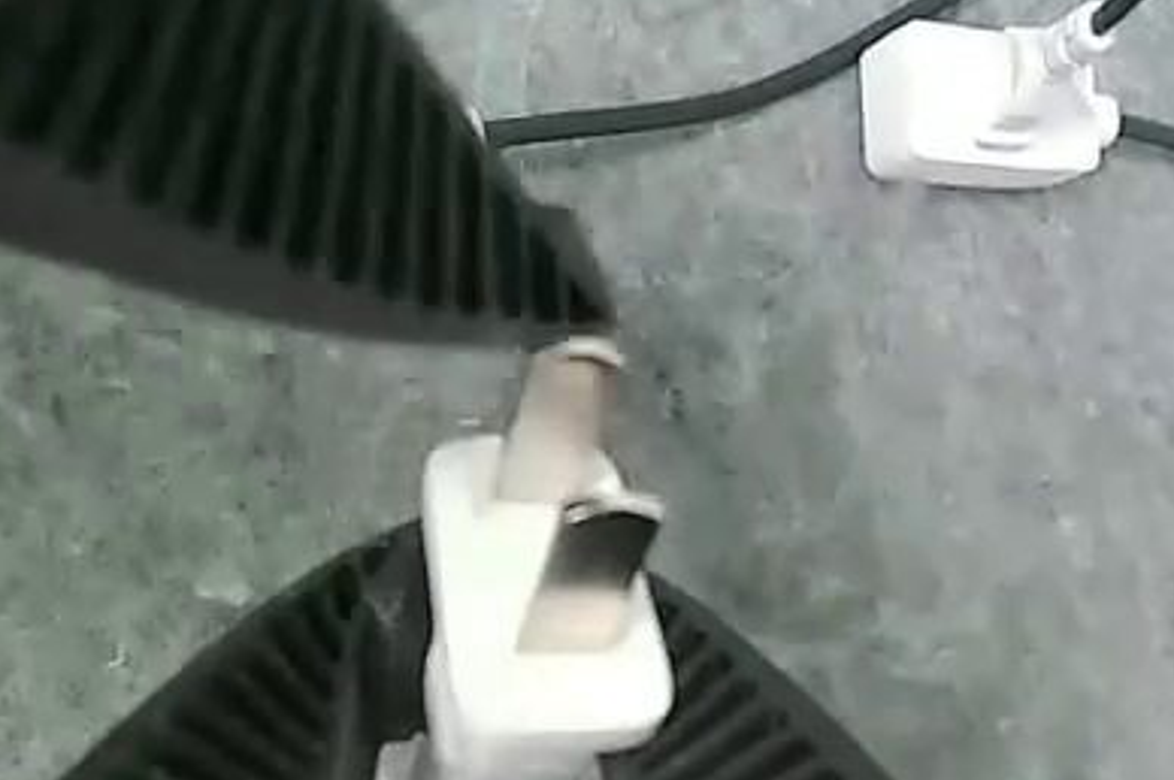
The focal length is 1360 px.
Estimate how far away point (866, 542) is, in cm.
27.8
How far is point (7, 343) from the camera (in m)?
0.238
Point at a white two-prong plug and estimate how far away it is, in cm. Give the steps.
Position in the image: (552, 678)
Edges: (432, 599), (655, 612)
Size in pixels = √((655 - 432)² + (612 - 599)²) = 223 px
Physical size ≈ 1.8 cm
Distance from the camera = focal length × physical size / size in pixels = 1360 × 1.8 / 223 = 11.0 cm
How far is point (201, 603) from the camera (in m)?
0.239
